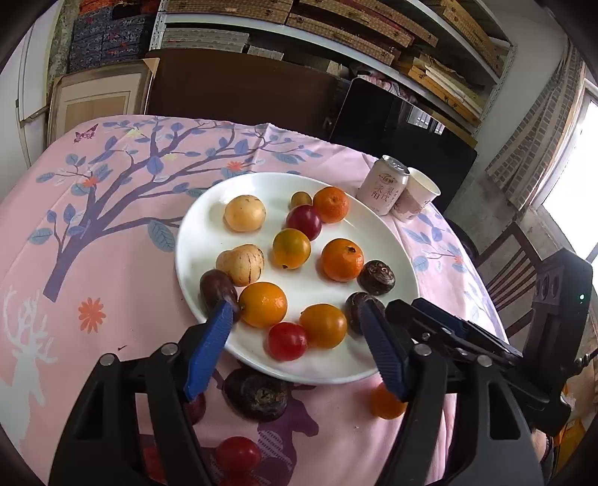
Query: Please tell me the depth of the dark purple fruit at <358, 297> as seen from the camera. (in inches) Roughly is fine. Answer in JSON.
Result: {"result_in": 8}
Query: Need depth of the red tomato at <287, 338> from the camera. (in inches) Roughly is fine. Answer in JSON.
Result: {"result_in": 6}
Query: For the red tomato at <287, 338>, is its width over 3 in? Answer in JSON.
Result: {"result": false}
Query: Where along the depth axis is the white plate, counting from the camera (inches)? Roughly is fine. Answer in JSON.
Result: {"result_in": 8}
